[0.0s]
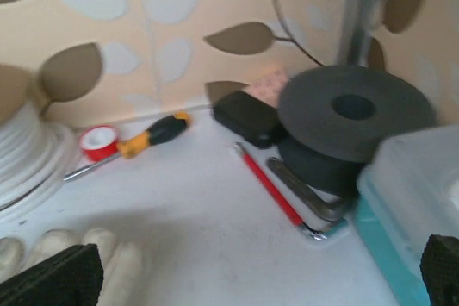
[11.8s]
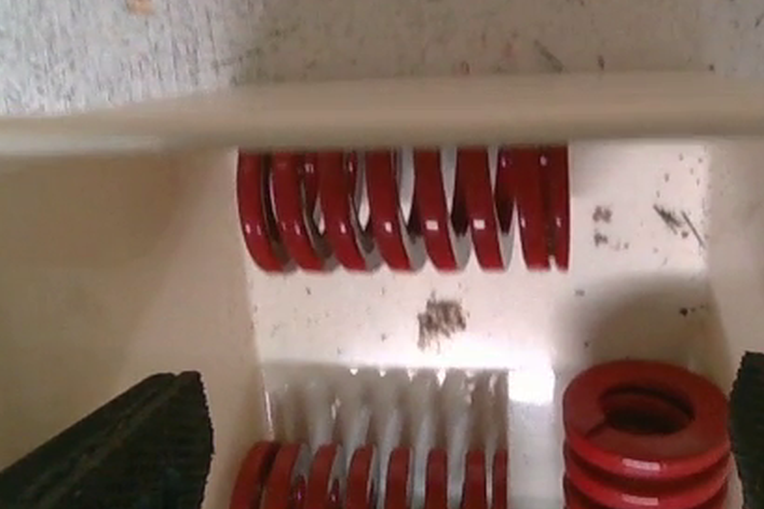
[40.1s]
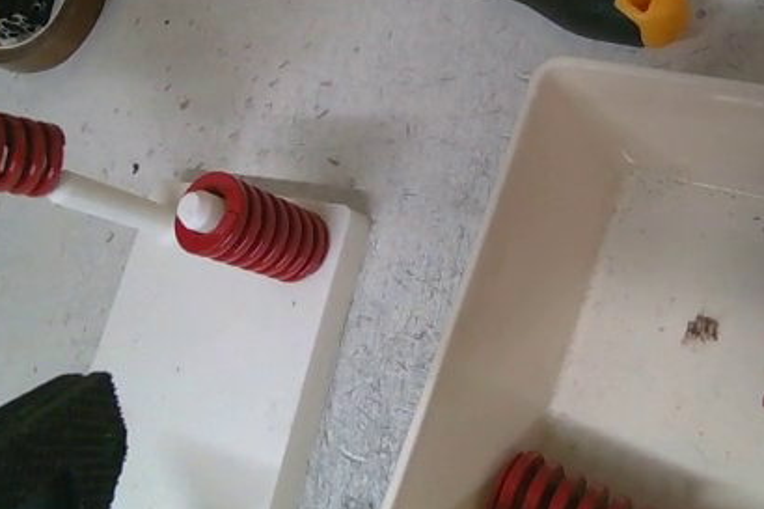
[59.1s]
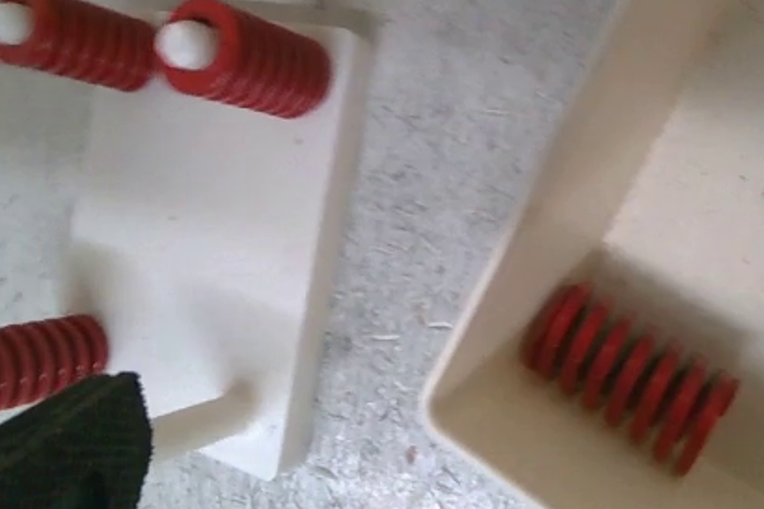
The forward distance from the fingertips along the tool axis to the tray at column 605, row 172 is 101 millimeters.
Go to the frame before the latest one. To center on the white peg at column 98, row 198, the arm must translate left.
